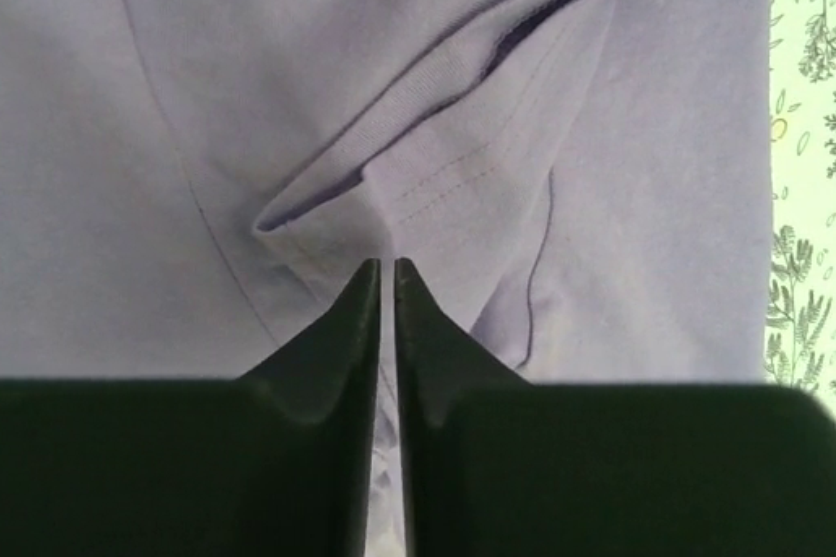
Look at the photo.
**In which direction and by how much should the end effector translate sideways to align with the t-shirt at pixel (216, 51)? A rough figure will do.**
36 mm to the left

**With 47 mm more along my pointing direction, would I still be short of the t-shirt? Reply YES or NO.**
NO

